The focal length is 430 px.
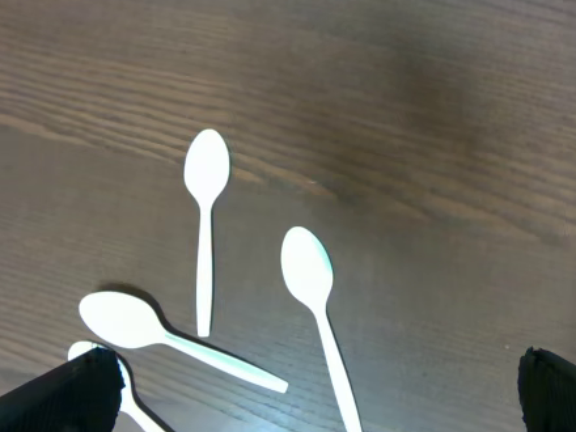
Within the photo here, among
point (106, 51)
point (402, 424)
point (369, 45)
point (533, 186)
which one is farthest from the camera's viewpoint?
point (106, 51)

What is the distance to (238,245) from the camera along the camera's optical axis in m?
0.34

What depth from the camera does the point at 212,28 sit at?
38.5 centimetres

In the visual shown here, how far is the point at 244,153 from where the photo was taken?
0.36 meters

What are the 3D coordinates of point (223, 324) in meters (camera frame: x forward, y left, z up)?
(0.331, 0.049, -0.083)

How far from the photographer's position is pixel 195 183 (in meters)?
0.36

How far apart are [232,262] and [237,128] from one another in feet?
0.37

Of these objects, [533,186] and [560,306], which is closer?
[560,306]

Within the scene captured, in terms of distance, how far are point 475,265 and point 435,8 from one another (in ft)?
0.74

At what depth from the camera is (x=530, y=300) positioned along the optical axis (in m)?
0.31

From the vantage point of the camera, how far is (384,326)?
0.32 meters

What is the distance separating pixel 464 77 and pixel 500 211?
0.383 ft

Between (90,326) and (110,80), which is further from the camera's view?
(110,80)

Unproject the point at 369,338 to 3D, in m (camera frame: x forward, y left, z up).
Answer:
(0.316, -0.062, -0.092)

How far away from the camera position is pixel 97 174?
1.210ft

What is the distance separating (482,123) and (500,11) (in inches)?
4.20

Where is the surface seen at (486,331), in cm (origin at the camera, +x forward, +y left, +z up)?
(30.7, -14.8, -8.7)

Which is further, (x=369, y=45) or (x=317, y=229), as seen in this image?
(x=369, y=45)

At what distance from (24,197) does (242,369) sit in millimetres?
236

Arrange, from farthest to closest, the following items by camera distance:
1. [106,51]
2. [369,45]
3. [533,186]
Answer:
[106,51] → [369,45] → [533,186]

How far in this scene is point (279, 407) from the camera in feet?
1.03

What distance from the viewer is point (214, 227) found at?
34.8 centimetres

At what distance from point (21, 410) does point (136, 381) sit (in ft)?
0.95
